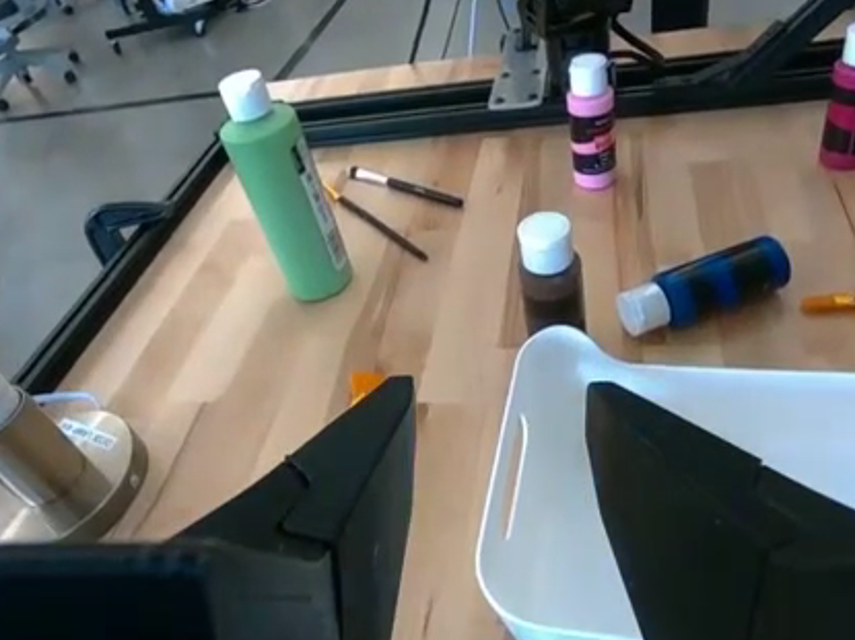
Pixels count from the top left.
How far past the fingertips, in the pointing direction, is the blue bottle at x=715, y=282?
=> 10.5 inches
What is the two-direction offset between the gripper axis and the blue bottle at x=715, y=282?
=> 5.8 inches to the right, 2.8 inches down
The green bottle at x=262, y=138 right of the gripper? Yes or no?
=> No
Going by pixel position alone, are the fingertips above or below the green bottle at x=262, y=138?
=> Below
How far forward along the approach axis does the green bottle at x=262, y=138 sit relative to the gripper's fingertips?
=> 12.4 inches
